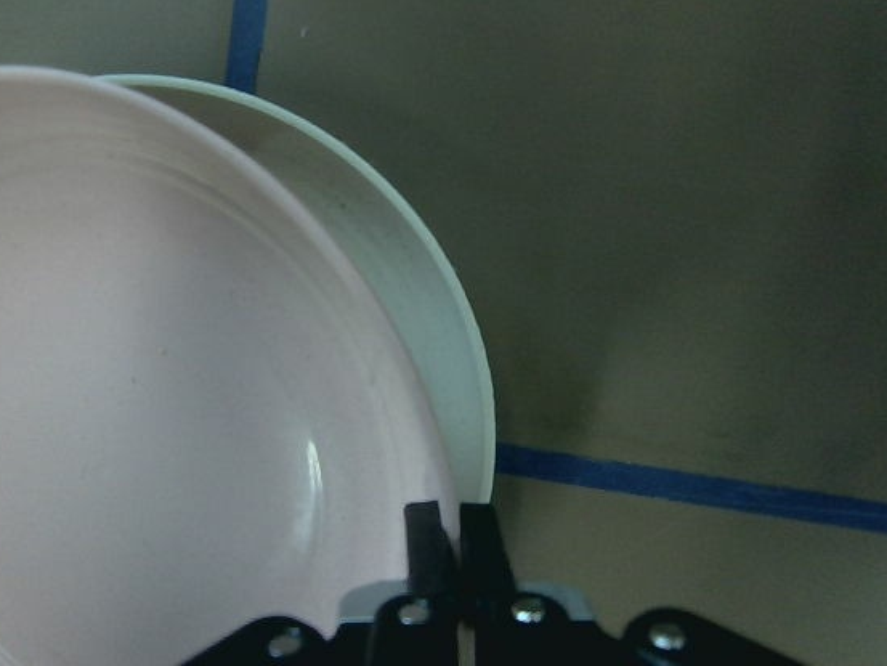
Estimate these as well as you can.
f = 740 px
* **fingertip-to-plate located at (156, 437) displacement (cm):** left: 7 / up: 1 / forward: 3
